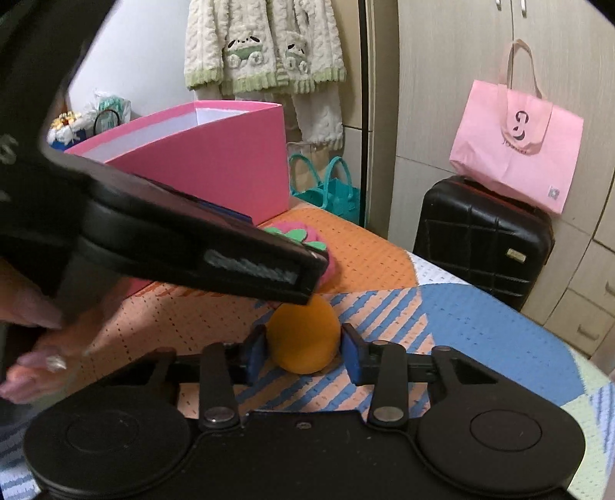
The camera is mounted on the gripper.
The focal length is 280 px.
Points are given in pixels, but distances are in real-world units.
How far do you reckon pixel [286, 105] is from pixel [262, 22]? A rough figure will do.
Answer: 0.50 m
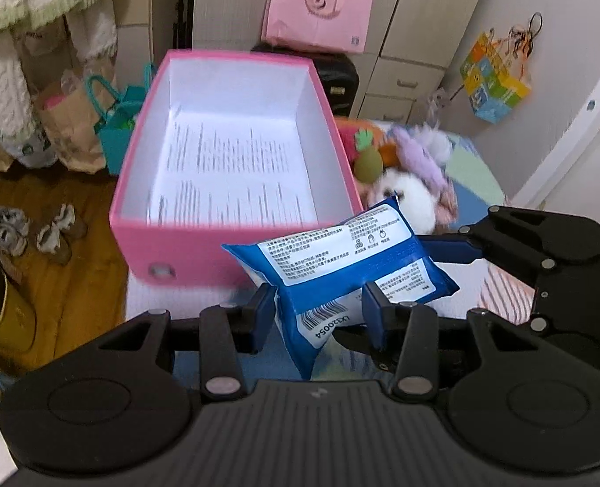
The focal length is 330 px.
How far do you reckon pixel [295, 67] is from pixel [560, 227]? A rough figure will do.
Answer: 0.39 m
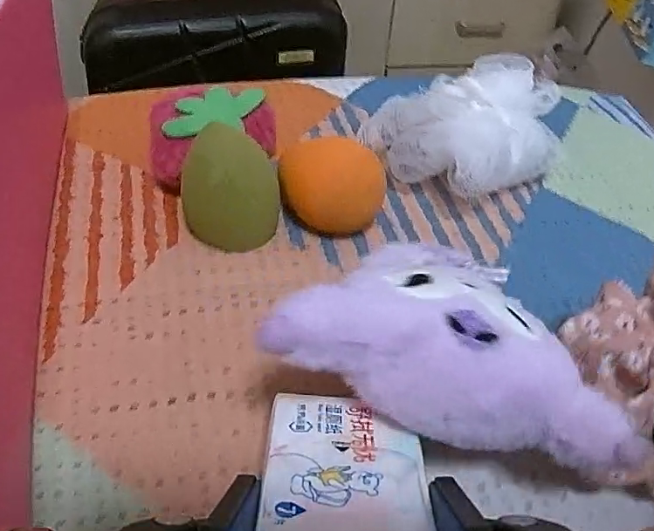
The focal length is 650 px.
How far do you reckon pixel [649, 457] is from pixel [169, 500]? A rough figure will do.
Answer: 0.15 m
